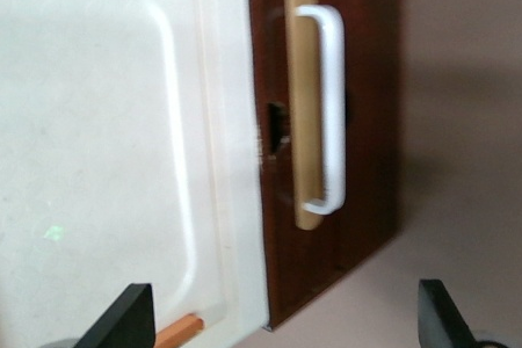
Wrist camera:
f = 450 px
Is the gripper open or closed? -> open
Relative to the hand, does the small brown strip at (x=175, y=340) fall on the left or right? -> Easy: left.
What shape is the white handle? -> long bar with bent ends
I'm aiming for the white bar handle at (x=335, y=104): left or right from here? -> The answer is right.
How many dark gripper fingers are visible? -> two
